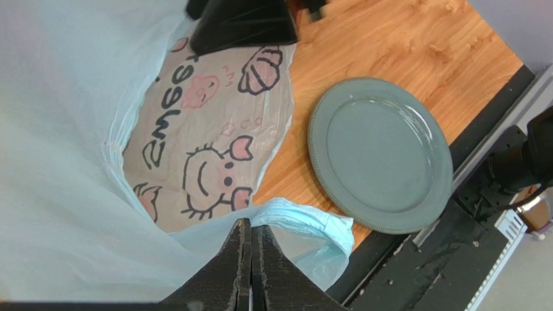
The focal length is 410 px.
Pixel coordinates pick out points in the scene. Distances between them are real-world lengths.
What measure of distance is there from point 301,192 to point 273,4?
0.924ft

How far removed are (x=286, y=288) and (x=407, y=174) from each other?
504 millimetres

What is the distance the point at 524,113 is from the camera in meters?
0.71

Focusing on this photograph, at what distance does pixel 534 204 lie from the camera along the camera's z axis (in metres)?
0.63

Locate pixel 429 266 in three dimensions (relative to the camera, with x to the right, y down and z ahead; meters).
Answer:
(0.197, 0.143, 0.526)

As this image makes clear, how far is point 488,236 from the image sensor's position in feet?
1.90

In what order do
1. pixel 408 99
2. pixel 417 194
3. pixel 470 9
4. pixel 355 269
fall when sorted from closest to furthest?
pixel 355 269, pixel 417 194, pixel 408 99, pixel 470 9

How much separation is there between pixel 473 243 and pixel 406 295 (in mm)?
139

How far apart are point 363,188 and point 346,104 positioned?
4.76 inches

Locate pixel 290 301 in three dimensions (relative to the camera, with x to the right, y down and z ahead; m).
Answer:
(0.003, 0.029, 0.079)

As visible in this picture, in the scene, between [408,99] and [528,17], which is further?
[528,17]

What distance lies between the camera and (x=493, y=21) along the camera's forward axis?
2.635ft

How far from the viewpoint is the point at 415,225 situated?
0.52m

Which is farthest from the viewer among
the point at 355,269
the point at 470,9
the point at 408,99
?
the point at 470,9

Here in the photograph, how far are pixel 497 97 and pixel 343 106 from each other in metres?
0.33

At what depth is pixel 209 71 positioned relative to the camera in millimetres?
319

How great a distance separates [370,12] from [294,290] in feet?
2.14

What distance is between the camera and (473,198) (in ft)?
1.94

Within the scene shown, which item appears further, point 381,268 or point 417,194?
point 417,194

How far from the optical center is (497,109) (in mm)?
712

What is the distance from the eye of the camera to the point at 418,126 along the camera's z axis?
0.60m

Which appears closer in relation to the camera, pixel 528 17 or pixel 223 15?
pixel 223 15

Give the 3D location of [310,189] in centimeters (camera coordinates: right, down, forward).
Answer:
(4.2, 4.3, 50.9)
